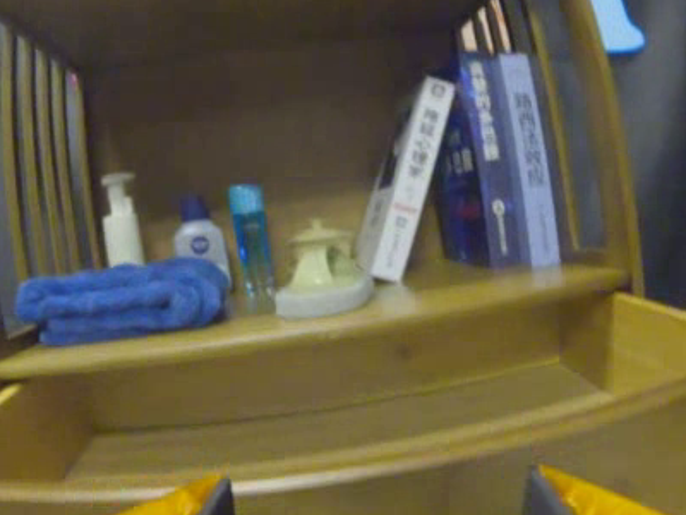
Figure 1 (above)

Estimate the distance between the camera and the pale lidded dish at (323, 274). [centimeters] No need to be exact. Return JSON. {"answer_cm": 47}
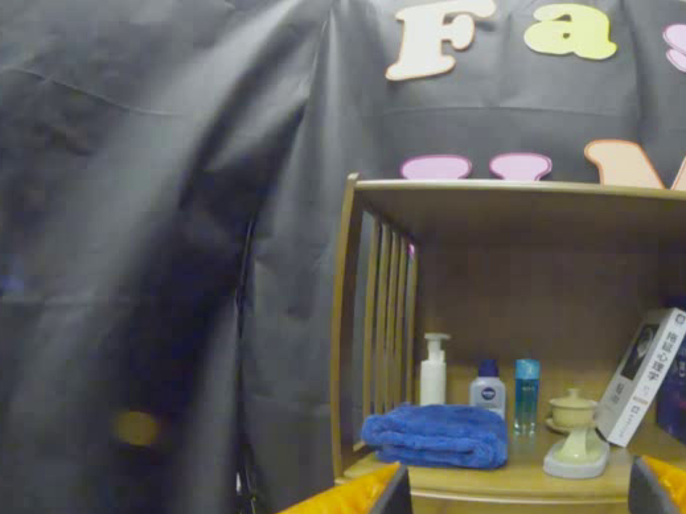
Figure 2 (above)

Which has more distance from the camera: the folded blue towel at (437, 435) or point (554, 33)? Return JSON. {"answer": "point (554, 33)"}
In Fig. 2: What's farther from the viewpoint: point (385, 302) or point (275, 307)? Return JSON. {"answer": "point (275, 307)"}
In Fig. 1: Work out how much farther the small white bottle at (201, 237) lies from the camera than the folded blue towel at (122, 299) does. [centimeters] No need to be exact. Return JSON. {"answer_cm": 23}
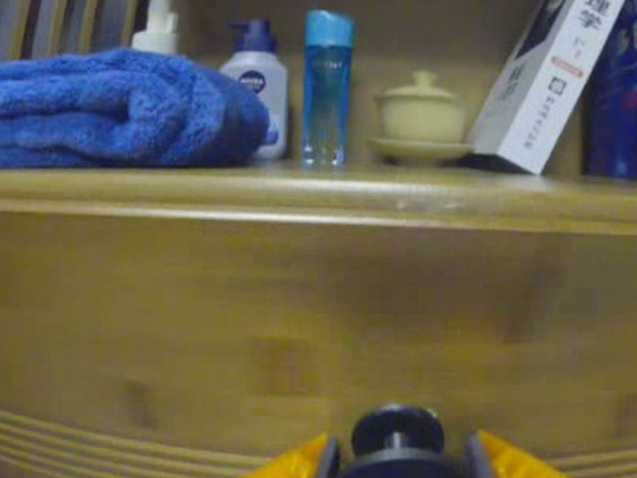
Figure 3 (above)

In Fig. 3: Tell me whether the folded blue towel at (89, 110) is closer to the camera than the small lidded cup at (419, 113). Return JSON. {"answer": true}
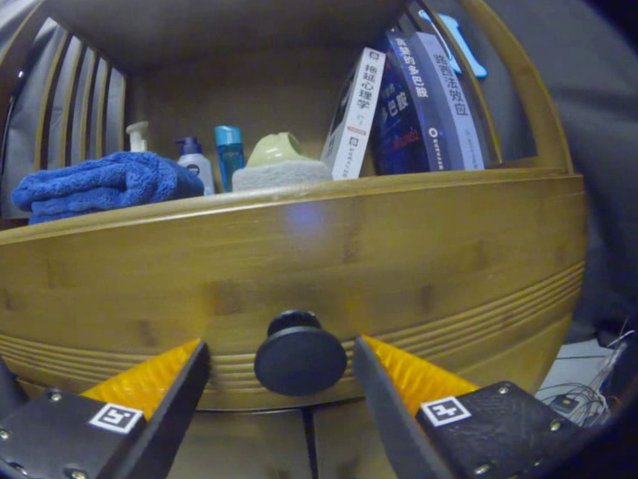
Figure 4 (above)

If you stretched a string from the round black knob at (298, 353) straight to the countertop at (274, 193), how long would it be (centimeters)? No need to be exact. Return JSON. {"answer_cm": 9}
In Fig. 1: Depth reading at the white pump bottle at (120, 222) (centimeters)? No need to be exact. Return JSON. {"answer_cm": 65}
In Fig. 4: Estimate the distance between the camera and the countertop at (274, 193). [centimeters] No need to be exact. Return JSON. {"answer_cm": 15}
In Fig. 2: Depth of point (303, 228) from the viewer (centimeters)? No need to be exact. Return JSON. {"answer_cm": 94}
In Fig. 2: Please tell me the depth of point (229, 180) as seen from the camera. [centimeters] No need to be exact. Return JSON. {"answer_cm": 88}
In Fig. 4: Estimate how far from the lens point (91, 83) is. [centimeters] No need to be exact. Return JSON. {"answer_cm": 28}
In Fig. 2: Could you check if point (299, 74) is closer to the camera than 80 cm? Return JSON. {"answer": false}
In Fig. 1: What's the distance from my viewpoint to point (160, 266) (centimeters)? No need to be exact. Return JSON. {"answer_cm": 48}
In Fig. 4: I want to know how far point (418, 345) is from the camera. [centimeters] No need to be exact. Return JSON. {"answer_cm": 17}
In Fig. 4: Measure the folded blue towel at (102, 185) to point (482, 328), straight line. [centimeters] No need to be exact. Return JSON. {"answer_cm": 32}
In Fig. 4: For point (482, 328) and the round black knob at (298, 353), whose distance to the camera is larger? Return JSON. {"answer": "point (482, 328)"}
